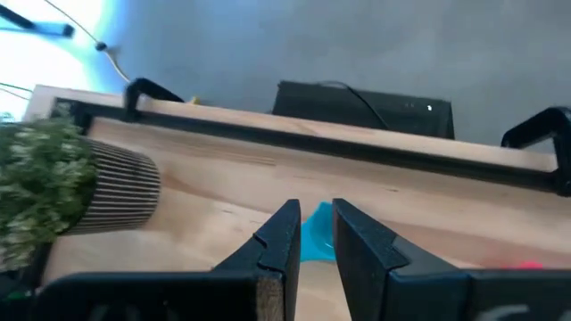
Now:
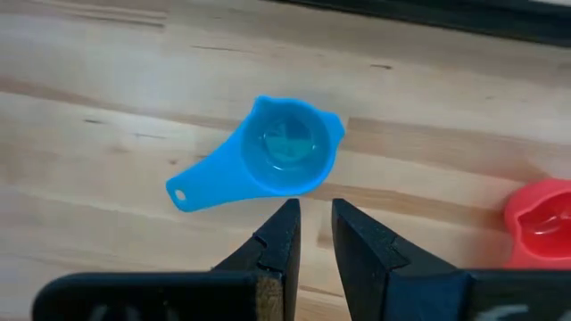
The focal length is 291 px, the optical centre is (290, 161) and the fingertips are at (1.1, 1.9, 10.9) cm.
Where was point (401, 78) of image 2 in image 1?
[404, 197]
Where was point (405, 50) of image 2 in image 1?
[406, 182]
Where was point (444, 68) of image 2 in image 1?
[429, 193]
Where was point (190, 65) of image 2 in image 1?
[286, 185]
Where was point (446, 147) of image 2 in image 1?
[437, 240]
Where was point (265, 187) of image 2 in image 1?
[321, 254]
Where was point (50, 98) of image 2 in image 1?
[206, 197]
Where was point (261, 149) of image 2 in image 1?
[320, 232]
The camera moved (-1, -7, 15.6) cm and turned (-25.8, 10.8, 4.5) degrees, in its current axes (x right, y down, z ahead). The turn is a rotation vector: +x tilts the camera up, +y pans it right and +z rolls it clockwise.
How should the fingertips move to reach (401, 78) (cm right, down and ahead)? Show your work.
Same point in image 1: (404, 197)
Lens distortion: small
With the camera's turn undone = (404, 197) rotated by (25.8, -10.8, -4.5) degrees = (345, 57)
Disparity in x = 345 - 401 = -56 px
Pixels from centre = 345 - 290 = 55 px
Depth = (focal length × move right - pixels from centre × move ahead) / disparity = (291 × (-1) - 55 × 15.6) / (-56) = (-291 - 858) / (-56) = -1149 / (-56) = 20.5 cm
Right of the camera = (x - centre x) × depth / focal length = (401 - 290) × 20.5 / 291 = 7.8 cm
Down from the camera = (y - centre y) × depth / focal length = (78 - 161) × 20.5 / 291 = -5.8 cm
Offset = (right, down, depth) - fingertips = (7.8, -5.8, 20.5) - (1.1, 1.9, 10.9) = (6.7, -7.7, 9.6) cm
Between the fingers? no
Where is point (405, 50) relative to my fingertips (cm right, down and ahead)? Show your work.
Same point in image 1: (406, 182)
Lens distortion: small
With the camera's turn undone = (406, 182) rotated by (25.8, -10.8, -4.5) degrees = (348, 40)
Disparity in x = 348 - 405 = -57 px
Pixels from centre = 348 - 290 = 58 px
Depth = (focal length × move right - pixels from centre × move ahead) / disparity = (291 × (-1) - 58 × 15.6) / (-57) = (-291 - 904.8) / (-57) = -1195.8 / (-57) = 21.0 cm
Right of the camera ≈ 8.4 cm
Down from the camera ≈ -8.2 cm
Offset = (right, down, depth) - fingertips = (8.4, -8.2, 21.0) - (1.1, 1.9, 10.9) = (7.3, -10.1, 10.1) cm
Between the fingers? no
